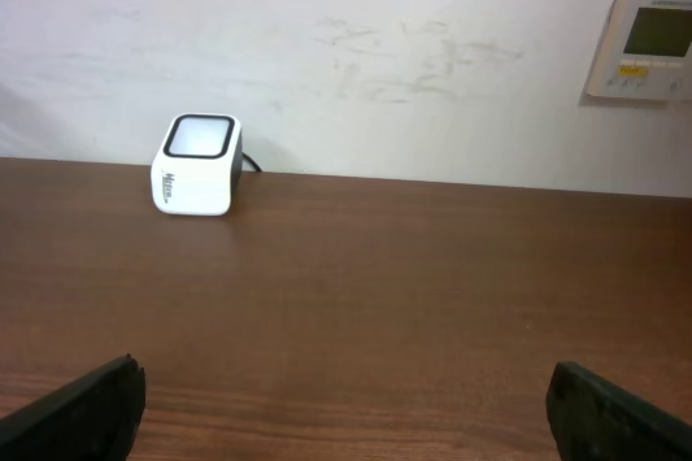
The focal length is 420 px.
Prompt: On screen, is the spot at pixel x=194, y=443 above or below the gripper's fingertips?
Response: below

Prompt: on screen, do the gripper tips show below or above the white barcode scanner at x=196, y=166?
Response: below

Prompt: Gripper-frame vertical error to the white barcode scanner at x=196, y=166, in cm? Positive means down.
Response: 7

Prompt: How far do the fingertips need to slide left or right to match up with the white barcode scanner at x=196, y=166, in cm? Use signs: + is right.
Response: -17

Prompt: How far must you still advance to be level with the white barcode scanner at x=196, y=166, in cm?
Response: 39

